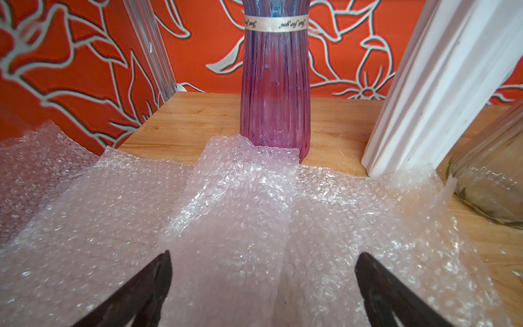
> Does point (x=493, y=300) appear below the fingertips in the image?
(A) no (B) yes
(B) yes
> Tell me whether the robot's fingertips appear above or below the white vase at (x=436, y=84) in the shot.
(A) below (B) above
(A) below
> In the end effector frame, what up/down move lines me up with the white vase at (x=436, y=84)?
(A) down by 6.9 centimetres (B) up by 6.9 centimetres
(B) up by 6.9 centimetres
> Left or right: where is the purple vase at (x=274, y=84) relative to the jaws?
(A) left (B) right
(B) right
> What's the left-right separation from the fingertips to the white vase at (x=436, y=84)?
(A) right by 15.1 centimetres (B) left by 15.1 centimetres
(A) right by 15.1 centimetres
